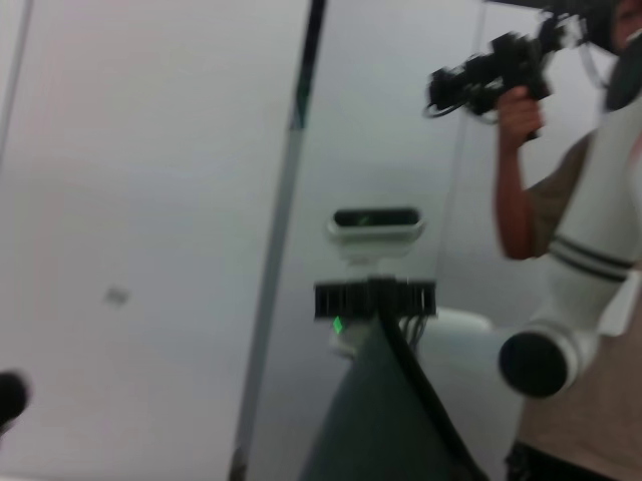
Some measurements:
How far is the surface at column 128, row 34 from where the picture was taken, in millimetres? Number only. 887
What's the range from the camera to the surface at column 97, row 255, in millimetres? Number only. 862
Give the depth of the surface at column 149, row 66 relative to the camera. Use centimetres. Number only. 88.8
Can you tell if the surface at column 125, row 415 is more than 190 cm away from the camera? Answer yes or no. no
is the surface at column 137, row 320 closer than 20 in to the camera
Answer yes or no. no
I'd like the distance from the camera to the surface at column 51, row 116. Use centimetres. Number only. 86.2
